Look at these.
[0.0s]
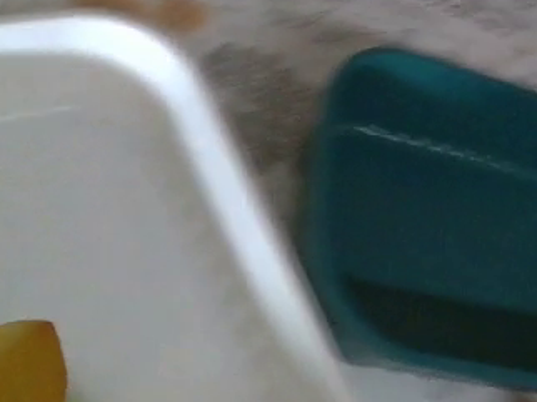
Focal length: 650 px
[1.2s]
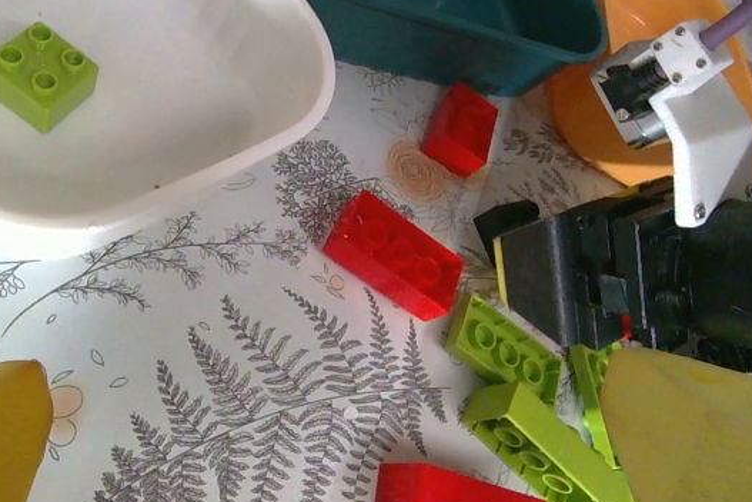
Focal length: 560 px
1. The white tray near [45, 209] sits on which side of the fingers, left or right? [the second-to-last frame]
left
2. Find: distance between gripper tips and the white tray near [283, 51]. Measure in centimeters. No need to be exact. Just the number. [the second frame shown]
19
